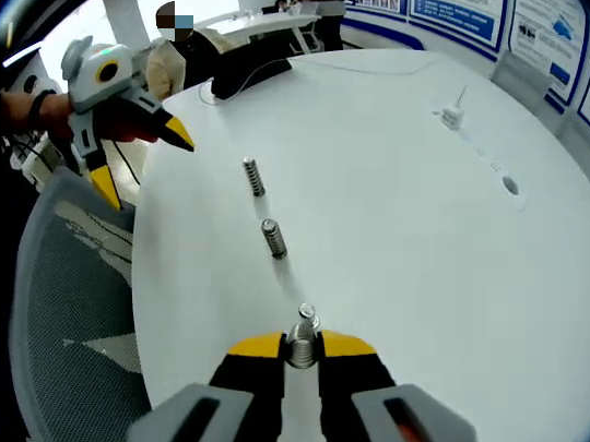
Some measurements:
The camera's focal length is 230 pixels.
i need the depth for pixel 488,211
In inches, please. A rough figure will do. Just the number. 9
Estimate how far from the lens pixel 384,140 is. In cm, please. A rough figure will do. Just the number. 33
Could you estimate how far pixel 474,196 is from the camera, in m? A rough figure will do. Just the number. 0.25
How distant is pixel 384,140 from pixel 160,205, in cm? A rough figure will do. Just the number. 36
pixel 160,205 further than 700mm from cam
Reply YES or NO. NO
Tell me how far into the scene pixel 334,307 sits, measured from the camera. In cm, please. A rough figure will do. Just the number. 21
